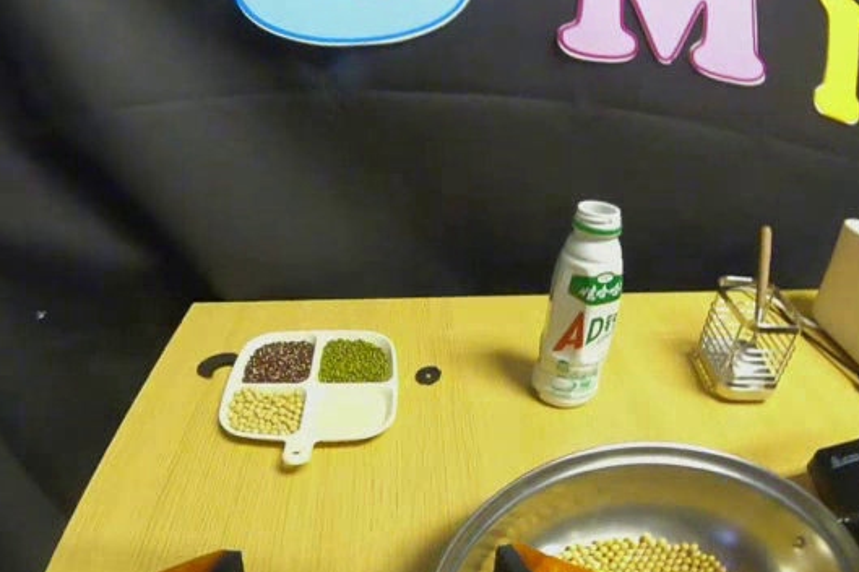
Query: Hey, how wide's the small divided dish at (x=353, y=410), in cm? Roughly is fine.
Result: 16 centimeters
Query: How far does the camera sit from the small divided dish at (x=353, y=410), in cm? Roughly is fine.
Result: 45 centimeters
